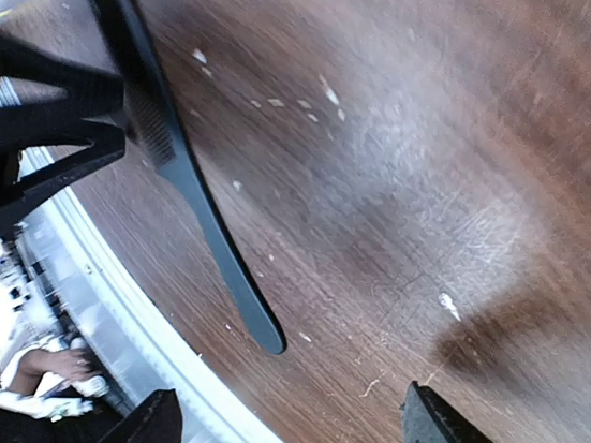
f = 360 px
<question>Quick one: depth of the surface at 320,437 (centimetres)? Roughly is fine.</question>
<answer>18 cm.</answer>
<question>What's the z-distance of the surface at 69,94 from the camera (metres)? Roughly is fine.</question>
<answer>0.11 m.</answer>
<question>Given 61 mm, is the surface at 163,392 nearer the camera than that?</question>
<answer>No.</answer>
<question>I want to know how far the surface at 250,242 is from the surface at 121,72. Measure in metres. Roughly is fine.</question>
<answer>0.09 m.</answer>
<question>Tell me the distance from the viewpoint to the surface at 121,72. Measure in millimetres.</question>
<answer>136 mm.</answer>
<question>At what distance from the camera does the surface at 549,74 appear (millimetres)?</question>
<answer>52 mm.</answer>
